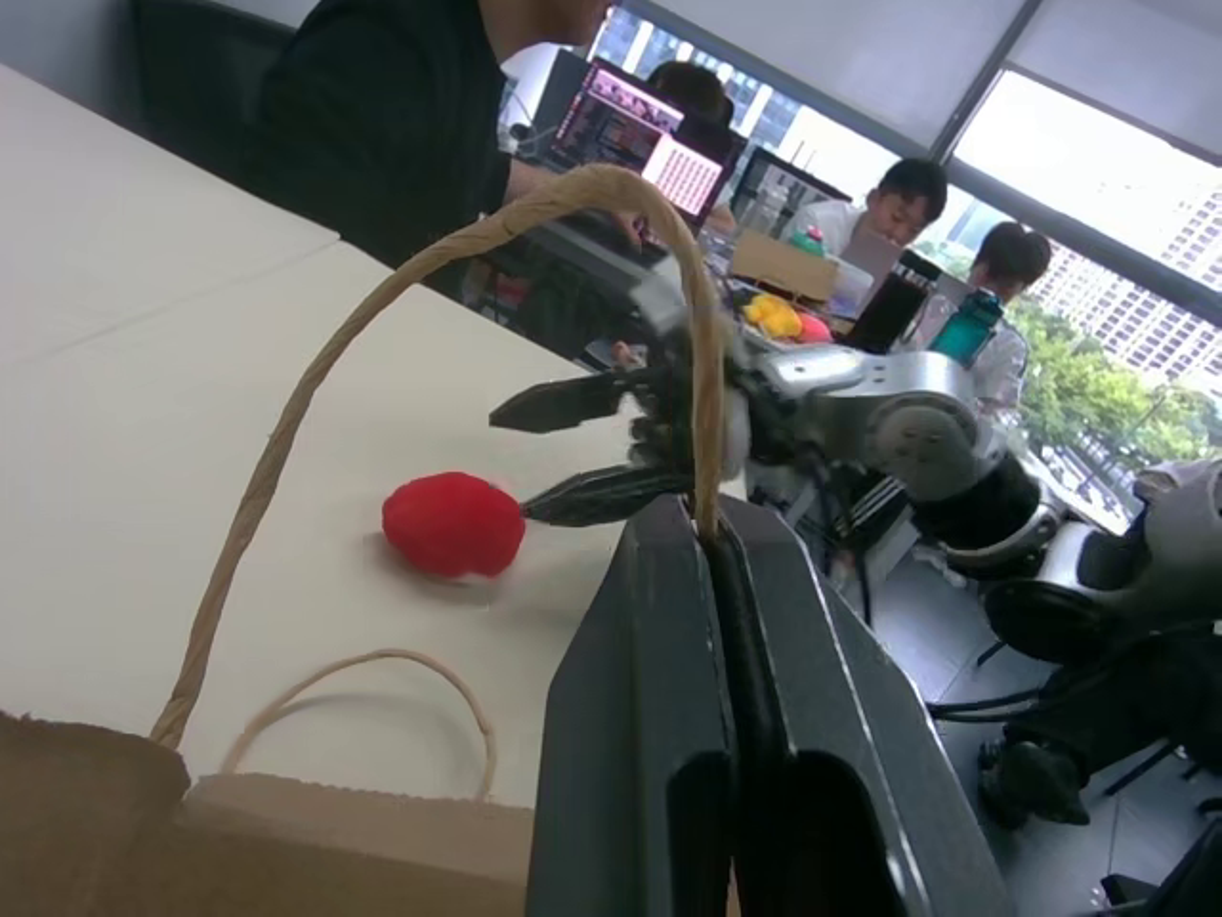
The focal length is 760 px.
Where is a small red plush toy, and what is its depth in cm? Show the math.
Location: (455, 526)
Endpoints: (384, 525), (524, 525)
Span in pixels = 524 - 384 = 140 px
Real span ≈ 6.7 cm
Distance from the camera = focal length · real span / span in pixels = 760 · 6.7 / 140 = 36.4 cm
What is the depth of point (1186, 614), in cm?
36.0
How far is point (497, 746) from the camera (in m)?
0.304
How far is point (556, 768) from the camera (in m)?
0.061
